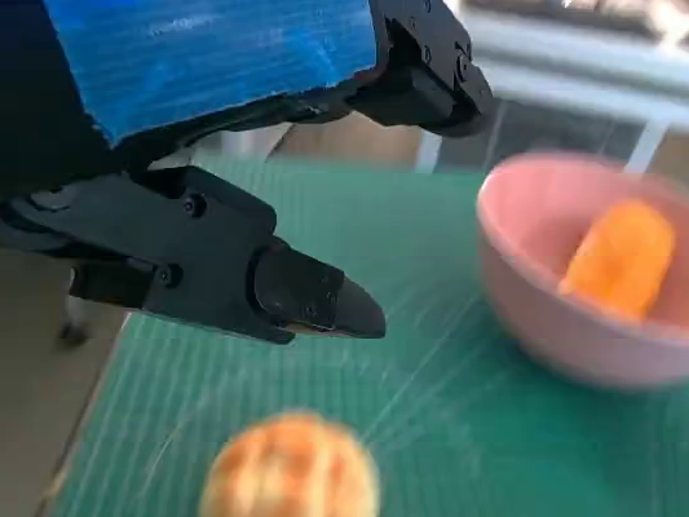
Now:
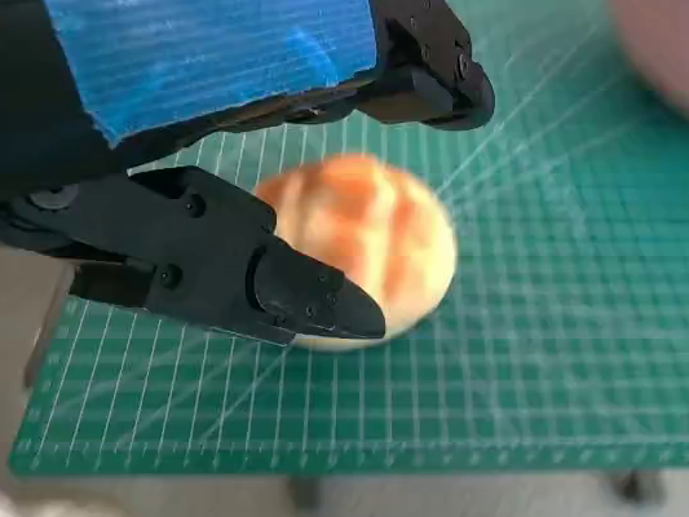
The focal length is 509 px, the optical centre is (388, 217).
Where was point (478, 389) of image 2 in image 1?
out of view
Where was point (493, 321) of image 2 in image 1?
out of view
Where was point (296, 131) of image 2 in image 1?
[251, 386]
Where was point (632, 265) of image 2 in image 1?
[516, 495]
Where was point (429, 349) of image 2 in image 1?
out of view
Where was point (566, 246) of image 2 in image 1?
[465, 481]
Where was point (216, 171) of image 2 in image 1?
[183, 424]
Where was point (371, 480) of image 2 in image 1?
out of view
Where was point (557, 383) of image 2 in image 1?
out of view
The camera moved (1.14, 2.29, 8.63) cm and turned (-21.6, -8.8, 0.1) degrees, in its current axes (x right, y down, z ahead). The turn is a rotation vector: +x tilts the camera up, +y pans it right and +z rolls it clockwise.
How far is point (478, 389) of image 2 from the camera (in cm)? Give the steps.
In image 1: out of view, so can't triangulate
Depth ≈ 18.7 cm
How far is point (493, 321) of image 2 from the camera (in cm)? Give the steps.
In image 1: out of view, so can't triangulate
Depth ≈ 20.3 cm
